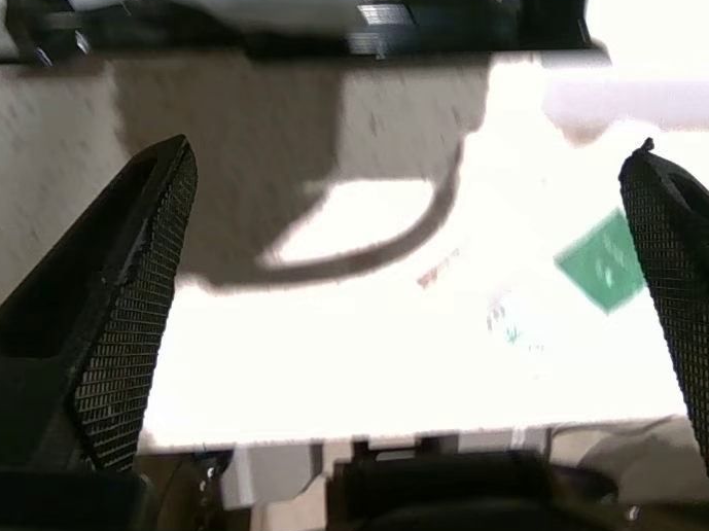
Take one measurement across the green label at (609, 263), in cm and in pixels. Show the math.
Real span ≈ 2.7 cm
Edges: (587, 236), (634, 295)
Span in pixels = √((634 - 587)² + (295 - 236)²) = 75 px
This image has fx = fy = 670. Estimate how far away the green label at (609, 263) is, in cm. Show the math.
Distance = focal length · real span / span in pixels = 670 · 2.7 / 75 = 24.1 cm
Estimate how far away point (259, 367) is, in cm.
26.2
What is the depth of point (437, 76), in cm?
22.0
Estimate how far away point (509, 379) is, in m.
0.272
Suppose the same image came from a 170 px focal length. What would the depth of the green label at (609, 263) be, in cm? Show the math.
Distance = focal length · real span / span in pixels = 170 · 2.7 / 75 = 6.1 cm
